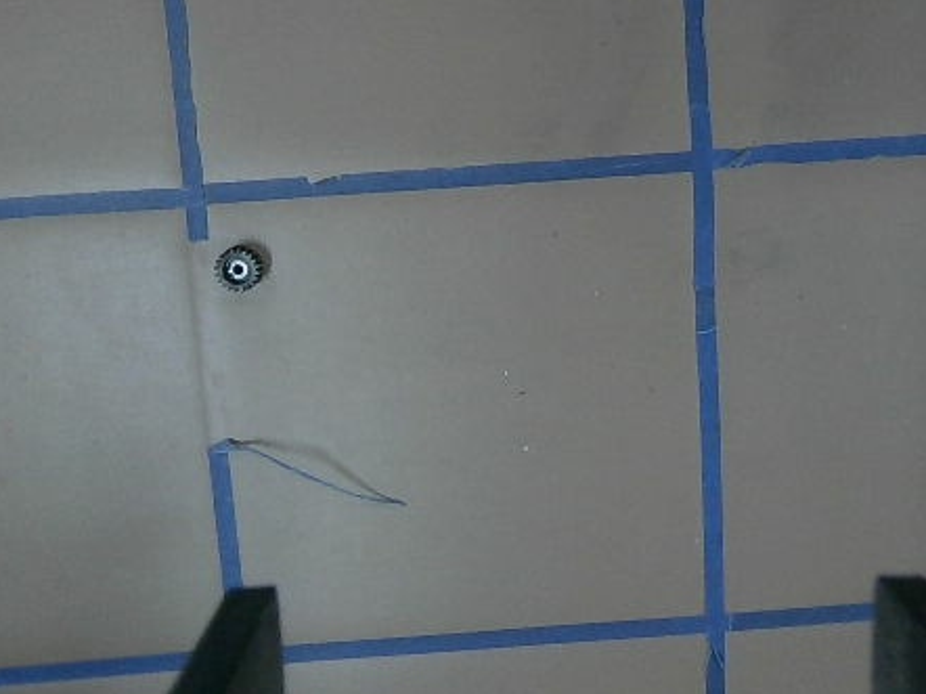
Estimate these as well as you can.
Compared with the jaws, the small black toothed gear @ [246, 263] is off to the left.
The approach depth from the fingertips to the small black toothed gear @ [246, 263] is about 31 centimeters.
